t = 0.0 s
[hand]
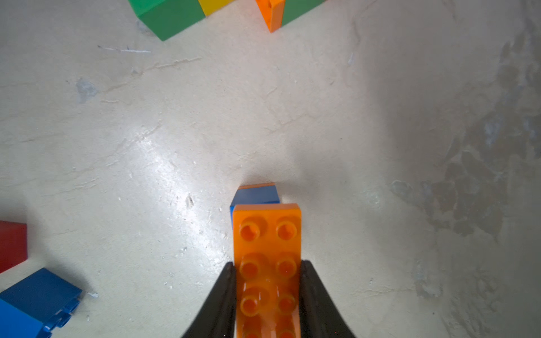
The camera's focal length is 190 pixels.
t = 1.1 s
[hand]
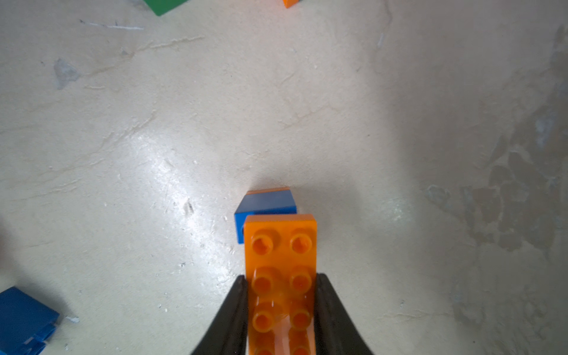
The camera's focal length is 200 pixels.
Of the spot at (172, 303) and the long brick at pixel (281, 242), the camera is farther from the spot at (172, 303).
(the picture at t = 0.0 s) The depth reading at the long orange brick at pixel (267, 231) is 95 mm.
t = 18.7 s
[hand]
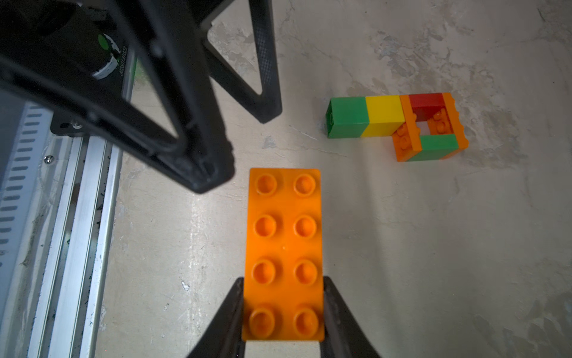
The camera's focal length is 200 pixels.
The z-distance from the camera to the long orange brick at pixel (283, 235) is 89 mm.
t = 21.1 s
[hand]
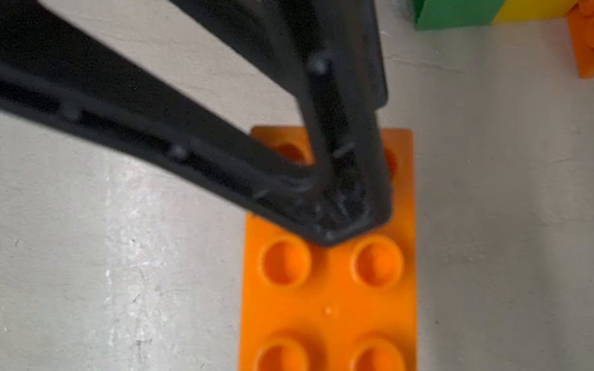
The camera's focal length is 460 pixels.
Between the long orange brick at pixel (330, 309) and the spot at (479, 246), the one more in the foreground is the long orange brick at pixel (330, 309).
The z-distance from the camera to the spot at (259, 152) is 77 mm.
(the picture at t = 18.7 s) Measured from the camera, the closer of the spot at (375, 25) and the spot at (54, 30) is the spot at (54, 30).
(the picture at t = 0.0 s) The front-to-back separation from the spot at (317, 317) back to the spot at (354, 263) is 116 mm.
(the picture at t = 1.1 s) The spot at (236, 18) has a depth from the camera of 134 mm.
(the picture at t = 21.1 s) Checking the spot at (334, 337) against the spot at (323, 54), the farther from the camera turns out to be the spot at (334, 337).
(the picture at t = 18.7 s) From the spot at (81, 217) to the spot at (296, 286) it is 269 mm.
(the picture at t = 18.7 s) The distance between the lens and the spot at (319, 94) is 265 mm.
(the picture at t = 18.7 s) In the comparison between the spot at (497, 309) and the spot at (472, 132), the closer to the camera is the spot at (497, 309).
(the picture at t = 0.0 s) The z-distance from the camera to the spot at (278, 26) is 147 mm.
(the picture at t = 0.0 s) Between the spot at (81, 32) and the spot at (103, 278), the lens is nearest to the spot at (81, 32).
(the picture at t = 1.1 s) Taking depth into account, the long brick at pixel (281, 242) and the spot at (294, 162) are 65 mm apart.
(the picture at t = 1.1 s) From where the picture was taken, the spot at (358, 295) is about 161 mm away.
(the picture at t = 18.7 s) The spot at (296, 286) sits 84 mm from the camera.
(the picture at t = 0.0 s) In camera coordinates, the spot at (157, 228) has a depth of 168 mm.
